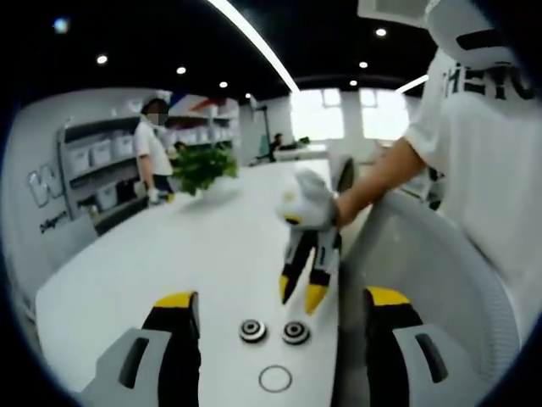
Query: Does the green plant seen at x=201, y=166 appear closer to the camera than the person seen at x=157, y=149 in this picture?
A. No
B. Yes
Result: B
